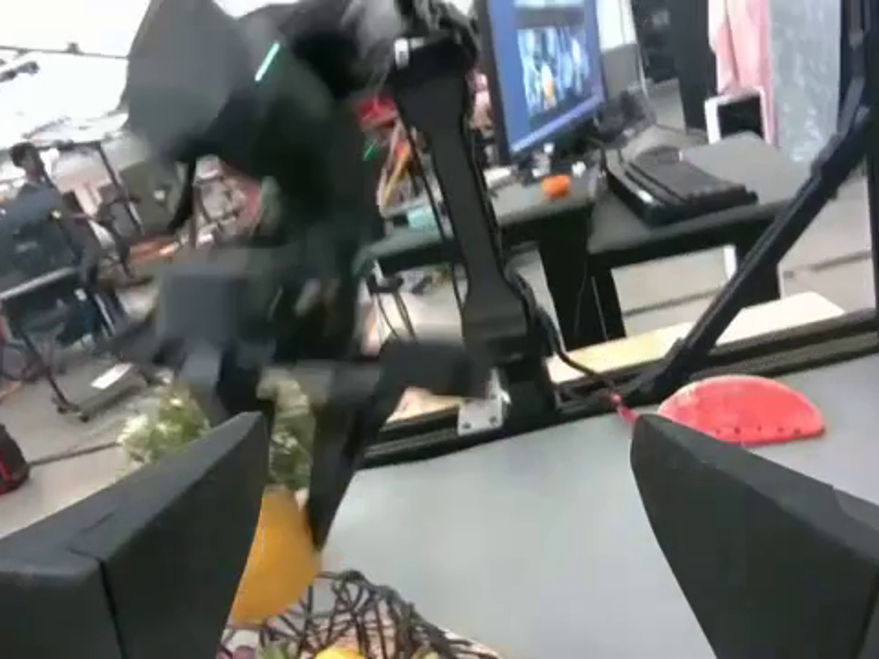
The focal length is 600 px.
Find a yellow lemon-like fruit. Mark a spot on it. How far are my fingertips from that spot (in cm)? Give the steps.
Where the fingertips would meet: at (453, 438), depth ≈ 11.0 cm
Yellow lemon-like fruit: at (281, 568), depth ≈ 25.9 cm
Ahead = object depth - fingertip depth = 25.9 - 11.0 = 14.9 cm
Right of the fingertips ≈ -6.2 cm
Down from the fingertips ≈ 8.3 cm
Straight-line distance = √(ahead² + right² + down²) = √(14.9² + (-6.2)² + 8.3²) = 18.1 cm
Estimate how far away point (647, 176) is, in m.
1.113
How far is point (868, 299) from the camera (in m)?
0.619
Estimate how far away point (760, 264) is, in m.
0.547
